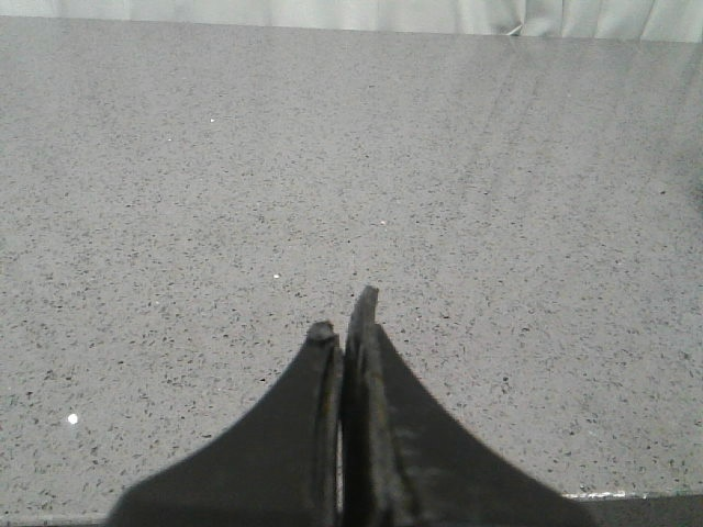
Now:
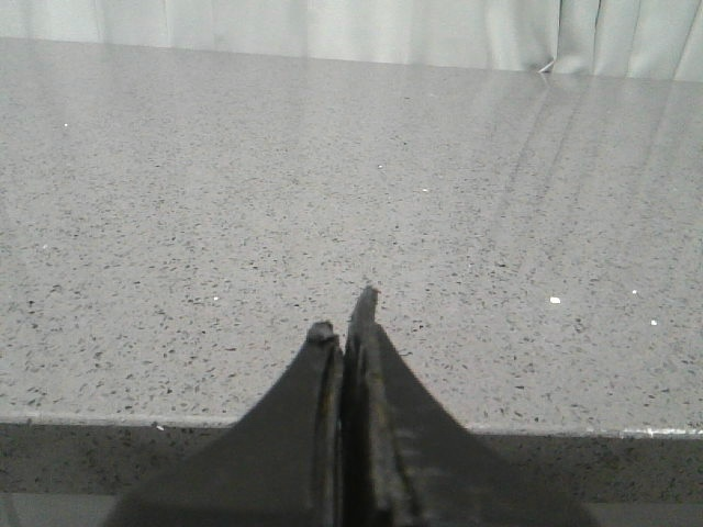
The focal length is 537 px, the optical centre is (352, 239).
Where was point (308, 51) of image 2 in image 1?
[272, 18]
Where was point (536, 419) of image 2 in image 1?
hidden
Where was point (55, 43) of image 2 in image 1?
[8, 20]
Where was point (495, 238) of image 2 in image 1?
[442, 282]
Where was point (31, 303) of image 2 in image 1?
[29, 394]
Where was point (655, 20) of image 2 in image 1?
out of view
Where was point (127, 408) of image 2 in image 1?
hidden
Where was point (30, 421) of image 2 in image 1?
[46, 522]
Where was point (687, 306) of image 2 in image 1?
[599, 355]
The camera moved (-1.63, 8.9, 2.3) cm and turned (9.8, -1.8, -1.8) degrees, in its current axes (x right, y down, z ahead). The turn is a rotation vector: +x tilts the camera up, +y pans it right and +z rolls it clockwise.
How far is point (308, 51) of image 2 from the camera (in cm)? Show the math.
In image 1: (272, 18)
Lens distortion: small
Without the rotation = (272, 18) rotated by (-9.8, 1.8, 1.8) degrees = (298, 118)
Shift in y = 118 - 51 = 67 px
Pixels from centre = 118 - 239 = -121 px
Depth = (focal length * move down - pixels from centre * move ahead) / shift = (537 * 8.9 - (-121) * 2.3) / 67 = (4779.3 - (-278.3)) / 67 = 5057.6 / 67 = 75.5 cm
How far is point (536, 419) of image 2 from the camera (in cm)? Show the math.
In image 1: hidden, so can't triangulate
Depth by eye ~ 19.5 cm
